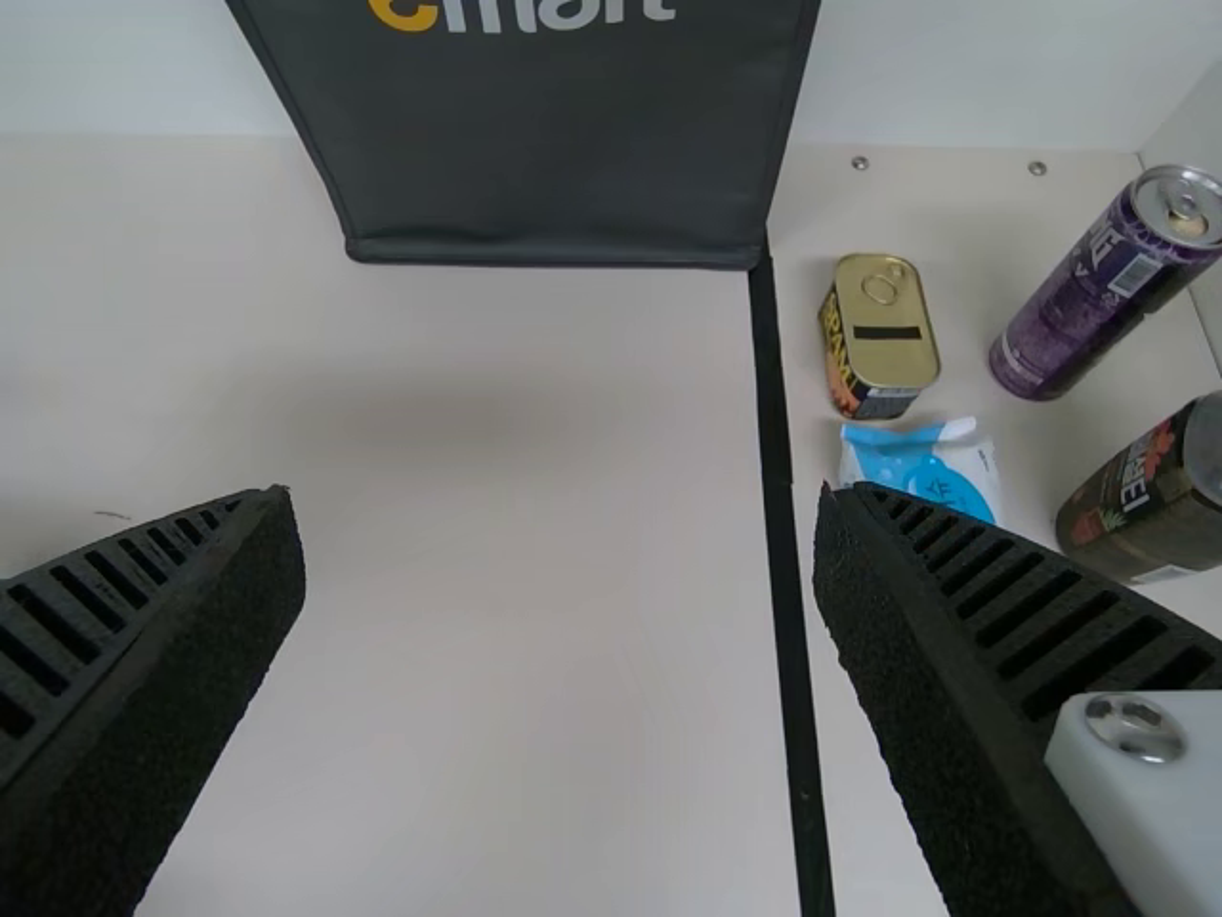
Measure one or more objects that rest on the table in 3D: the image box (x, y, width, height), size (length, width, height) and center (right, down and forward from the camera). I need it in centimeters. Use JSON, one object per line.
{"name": "gold rectangular tin can", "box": [819, 254, 120, 166], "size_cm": [10.4, 6.1, 4.9], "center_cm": [16.8, -7.5, 48.9]}

